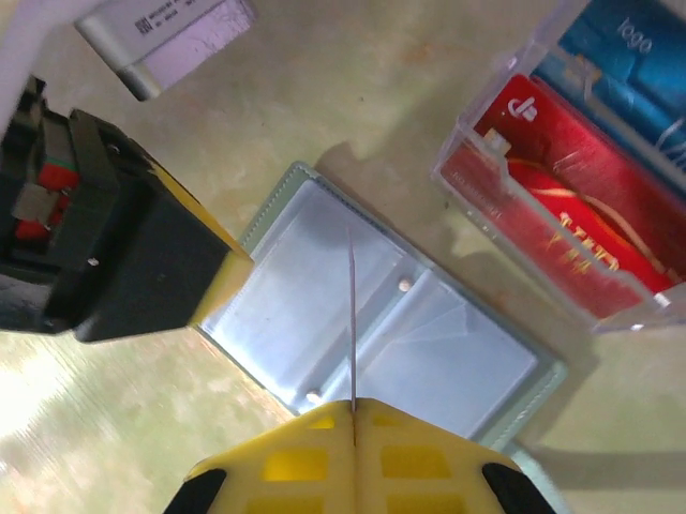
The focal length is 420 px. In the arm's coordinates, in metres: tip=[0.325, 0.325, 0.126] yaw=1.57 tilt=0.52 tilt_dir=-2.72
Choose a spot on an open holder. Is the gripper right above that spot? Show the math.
Open holder: at (311, 278)
Spot straight below the gripper: (403, 343)
Error right in the picture ≈ -0.043 m
Error up in the picture ≈ 0.031 m
Picture right, in the arm's axes = (cos(yaw), sin(yaw)) = (cos(1.57), sin(1.57)) = (0.001, 1.000)
Picture up, in the arm's axes = (-sin(yaw), cos(yaw)) = (-1.000, 0.001)
Move = error right × picture right + error up × picture up = -0.043 × (0.001, 1.000) + 0.031 × (-1.000, 0.001) = (-0.031, -0.043) m
Target = tip + move = (0.325, 0.325) + (-0.031, -0.043) = (0.294, 0.282) m
Distance to move = √((-0.031)² + (-0.043)²) = 0.053 m
Lined up (within 0.02 m)? 0.053 ≥ 0.02, so no
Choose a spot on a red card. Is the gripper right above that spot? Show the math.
Red card: at (547, 182)
Spot straight below the gripper: (403, 343)
Error right in the picture ≈ 0.059 m
Error up in the picture ≈ 0.065 m
Picture right, in the arm's axes = (cos(yaw), sin(yaw)) = (cos(1.57), sin(1.57)) = (0.001, 1.000)
Picture up, in the arm's axes = (-sin(yaw), cos(yaw)) = (-1.000, 0.001)
Move = error right × picture right + error up × picture up = 0.059 × (0.001, 1.000) + 0.065 × (-1.000, 0.001) = (-0.065, 0.059) m
Target = tip + move = (0.325, 0.325) + (-0.065, 0.059) = (0.260, 0.384) m
Distance to move = √((-0.065)² + 0.059²) = 0.088 m
Lined up (within 0.02 m)? 0.088 ≥ 0.02, so no
